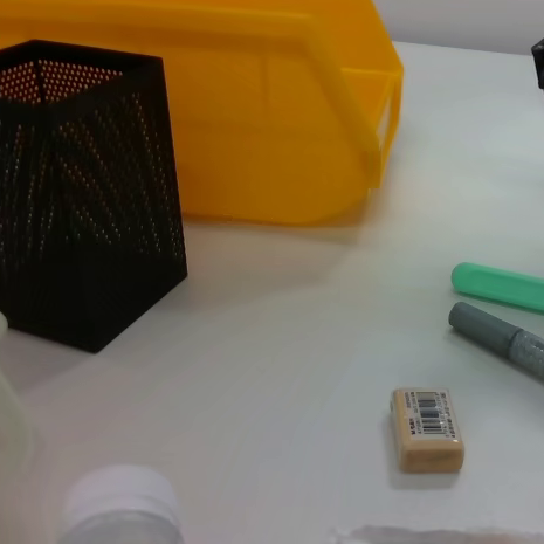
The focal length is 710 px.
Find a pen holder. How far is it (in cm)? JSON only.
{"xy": [84, 246], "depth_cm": 28.9}
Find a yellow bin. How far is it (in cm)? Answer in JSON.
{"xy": [284, 70], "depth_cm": 35.5}
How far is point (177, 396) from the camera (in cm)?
28.9
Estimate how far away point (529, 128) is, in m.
0.57
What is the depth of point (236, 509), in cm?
24.2
